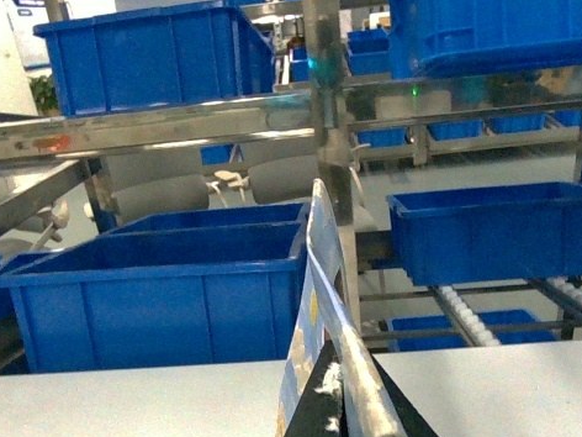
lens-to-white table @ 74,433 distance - 589 mm
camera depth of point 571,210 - 1022 mm
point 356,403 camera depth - 79 mm
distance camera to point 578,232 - 1033 mm
